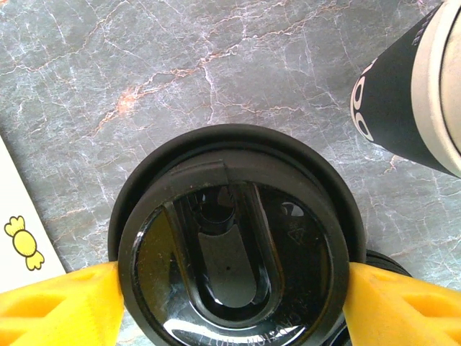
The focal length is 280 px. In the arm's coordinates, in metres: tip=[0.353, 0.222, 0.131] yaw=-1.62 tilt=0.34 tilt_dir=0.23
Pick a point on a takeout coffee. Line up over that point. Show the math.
Takeout coffee: at (230, 245)
Spot straight below the gripper: (234, 276)
Gap right in the image ≈ -0.001 m
Gap up in the image ≈ 0.015 m
Image right, in the arm's axes = (cos(yaw), sin(yaw)) = (cos(-1.62), sin(-1.62)) = (-0.049, -0.999)
Image up, in the arm's axes = (-sin(yaw), cos(yaw)) = (0.999, -0.049)
Move = gap right × image right + gap up × image up = -0.001 × (-0.049, -0.999) + 0.015 × (0.999, -0.049) = (0.015, 0.000) m
Goal = tip + move = (0.353, 0.222) + (0.015, 0.000) = (0.368, 0.222) m
Length of the move = √(0.015² + 0.000²) = 0.015 m
Lined up already (within 0.02 m)? 0.015 < 0.02, so yes
